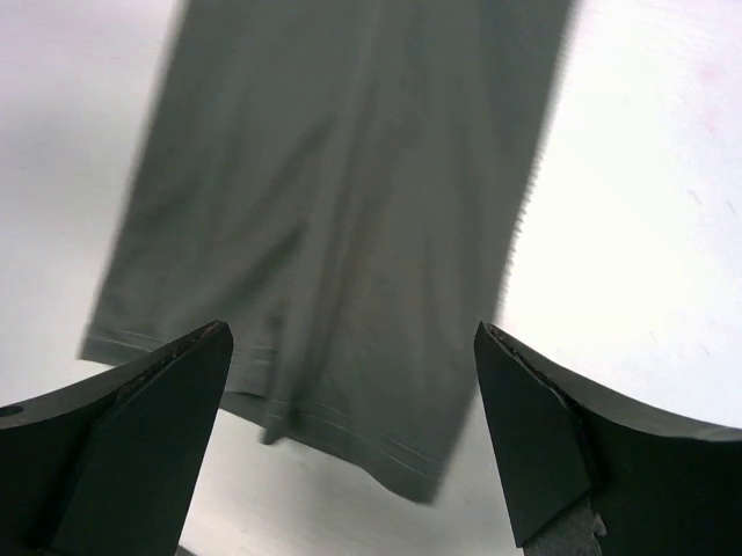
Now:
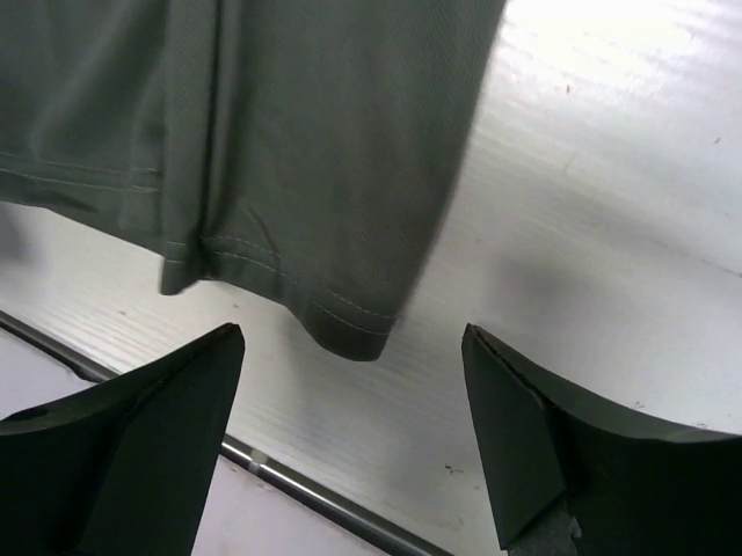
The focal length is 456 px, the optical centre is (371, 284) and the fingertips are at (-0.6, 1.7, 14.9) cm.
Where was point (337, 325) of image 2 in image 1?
[394, 465]
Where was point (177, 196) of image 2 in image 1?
[286, 365]
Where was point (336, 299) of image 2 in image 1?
[394, 444]
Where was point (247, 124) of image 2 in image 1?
[340, 322]
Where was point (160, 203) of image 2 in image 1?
[272, 373]
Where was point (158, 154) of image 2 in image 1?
[274, 338]
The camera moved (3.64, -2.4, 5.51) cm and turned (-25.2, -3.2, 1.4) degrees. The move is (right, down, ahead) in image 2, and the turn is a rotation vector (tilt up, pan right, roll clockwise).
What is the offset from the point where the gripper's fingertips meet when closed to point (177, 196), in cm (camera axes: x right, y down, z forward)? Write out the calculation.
Match in image 1: (286, 365)
Lens distortion: small
With the camera's turn undone = (286, 365) rotated by (25.2, 3.2, -1.4) degrees = (311, 163)
Shift in x = 311 - 177 = 134 px
Pixels from centre = 311 - 371 = -60 px
Depth = (focal length · move right - pixels from centre · move ahead) / shift = (456 · 3.64 - (-60) · 5.51) / 134 = (1659.84 - (-330.6)) / 134 = 1990.44 / 134 = 14.9 cm
Right of the camera = (x - centre x) · depth / focal length = (177 - 371) · 14.9 / 456 = -6.3 cm
Down from the camera = (y - centre y) · depth / focal length = (196 - 284) · 14.9 / 456 = -2.9 cm
From the fingertips = (right, down, depth) - fingertips = (-6.3, -2.9, 14.9) - (-0.6, 1.7, 14.9) = (-5.7, -4.6, 0.0) cm
Between the fingers? no
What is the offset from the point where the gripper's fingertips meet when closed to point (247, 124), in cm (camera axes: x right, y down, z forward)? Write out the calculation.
Match in image 1: (340, 322)
Lens distortion: small
With the camera's turn undone = (340, 322) rotated by (25.2, 3.2, -1.4) degrees = (363, 115)
Shift in x = 363 - 247 = 116 px
Pixels from centre = 363 - 371 = -8 px
Depth = (focal length · move right - pixels from centre · move ahead) / shift = (456 · 3.64 - (-8) · 5.51) / 116 = (1659.84 - (-44.08)) / 116 = 1703.92 / 116 = 14.7 cm
Right of the camera = (x - centre x) · depth / focal length = (247 - 371) · 14.7 / 456 = -4.0 cm
Down from the camera = (y - centre y) · depth / focal length = (124 - 284) · 14.7 / 456 = -5.2 cm
From the fingertips = (right, down, depth) - fingertips = (-4.0, -5.2, 14.7) - (-0.6, 1.7, 14.9) = (-3.4, -6.9, -0.2) cm
Between the fingers? no
